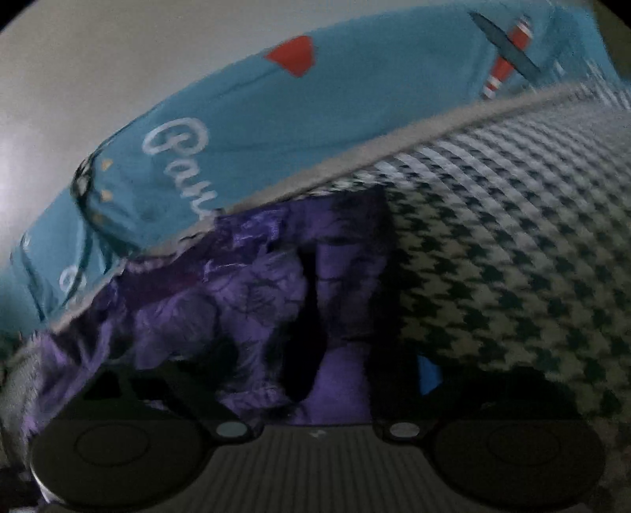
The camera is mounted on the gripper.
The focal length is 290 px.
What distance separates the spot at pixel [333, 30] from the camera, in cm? 26cm
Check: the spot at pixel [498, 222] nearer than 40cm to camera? yes
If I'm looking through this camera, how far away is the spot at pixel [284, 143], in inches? 12in
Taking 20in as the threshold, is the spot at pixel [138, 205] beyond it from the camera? no
